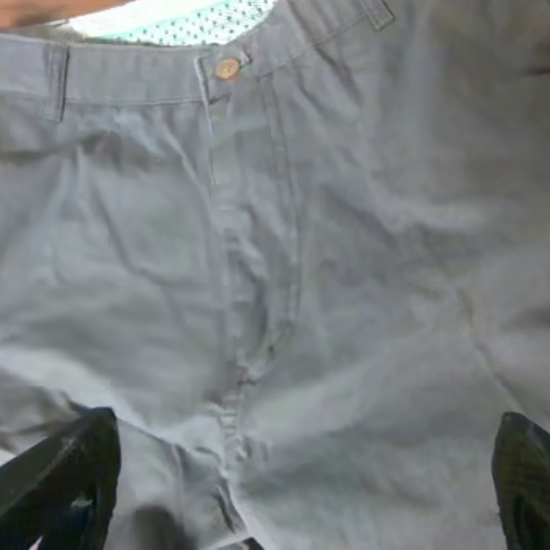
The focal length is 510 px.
How far should the end effector advance along its axis to be level with the grey cloth seen at (460, 221) in cm? Reply in plain English.
Ignoring sideways offset, the grey cloth seen at (460, 221) is ahead of the fingertips along the gripper's axis by 18.1cm.
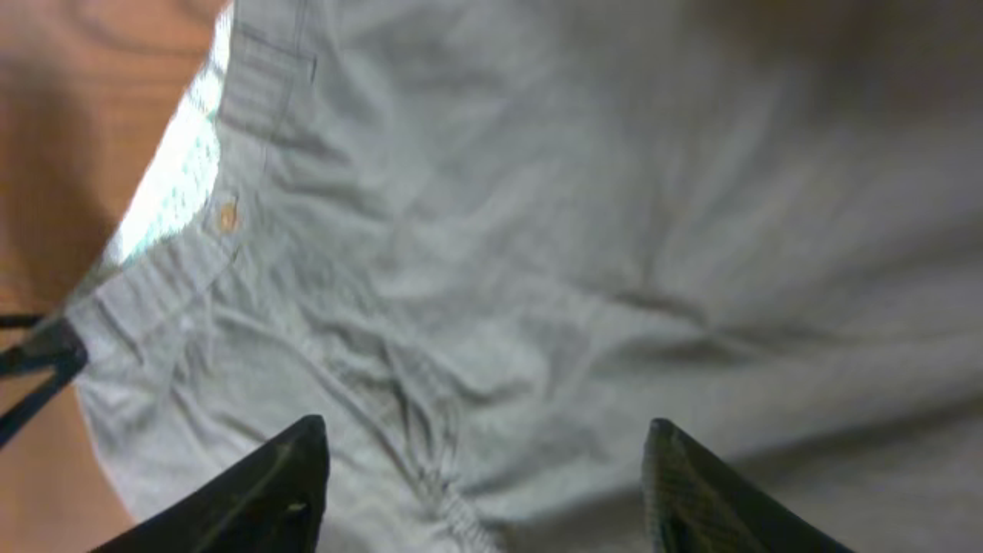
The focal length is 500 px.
How far should the end effector advance along its axis to be level with the grey cloth seen at (585, 217) in cm? Reply in plain English.
Ignoring sideways offset, the grey cloth seen at (585, 217) is ahead of the fingertips along the gripper's axis by 13.2cm.
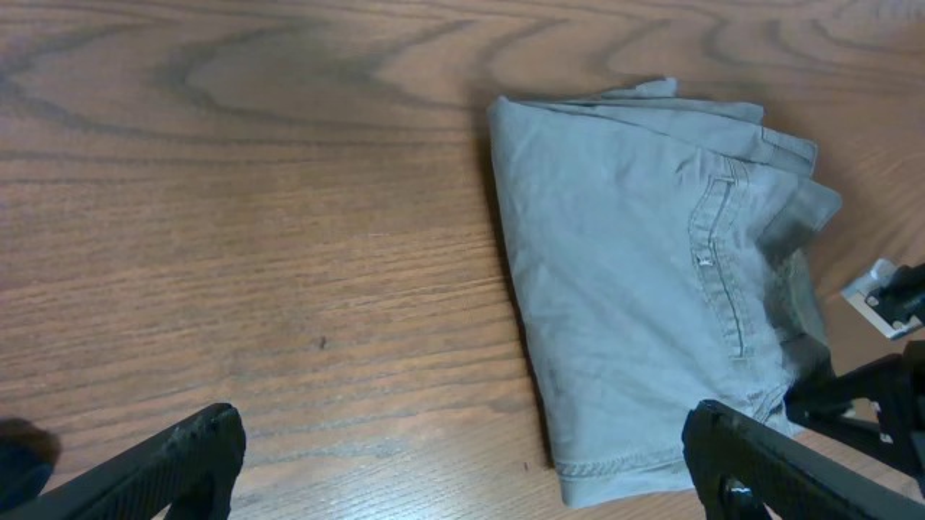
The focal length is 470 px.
How far should the end effector advance along its axis to be level with the grey cloth seen at (667, 207) in cm? Reply in plain English.
Ignoring sideways offset, the grey cloth seen at (667, 207) is ahead of the fingertips along the gripper's axis by 27.8cm.
